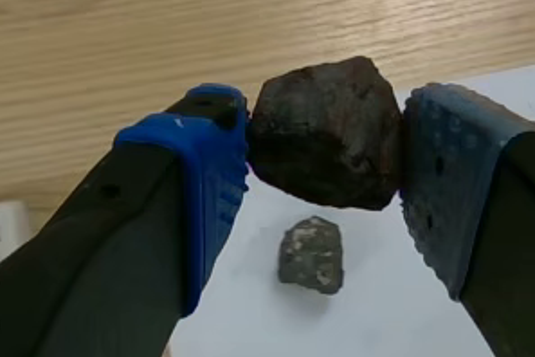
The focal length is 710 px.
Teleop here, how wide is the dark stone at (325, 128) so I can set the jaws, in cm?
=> 3.2 centimeters.
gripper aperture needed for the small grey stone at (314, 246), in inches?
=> 0.8 inches.
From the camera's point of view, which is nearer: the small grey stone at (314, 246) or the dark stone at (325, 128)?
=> The dark stone.
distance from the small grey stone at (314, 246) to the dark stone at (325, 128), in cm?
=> 10.1 centimeters.
